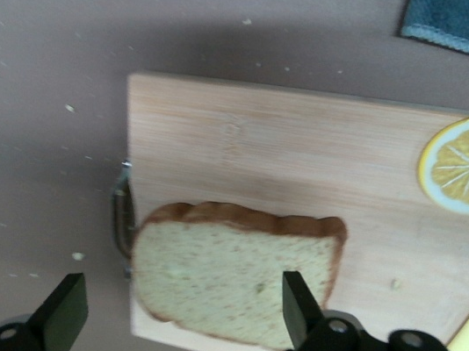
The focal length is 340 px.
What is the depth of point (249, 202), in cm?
23.4
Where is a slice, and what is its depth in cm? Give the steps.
Location: (210, 261)
Opposite edges: (133, 260), (332, 287)
Apparent size = √((332 − 133)² + (287 − 260)²) = 201 px
Actual size ≈ 14.2 cm
Distance = focal length × actual size ÷ apparent size = 340 × 14.2 ÷ 201 = 24.0 cm
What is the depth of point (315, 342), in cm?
9.7
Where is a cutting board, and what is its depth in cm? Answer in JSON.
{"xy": [277, 150], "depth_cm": 21.5}
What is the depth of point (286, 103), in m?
0.204
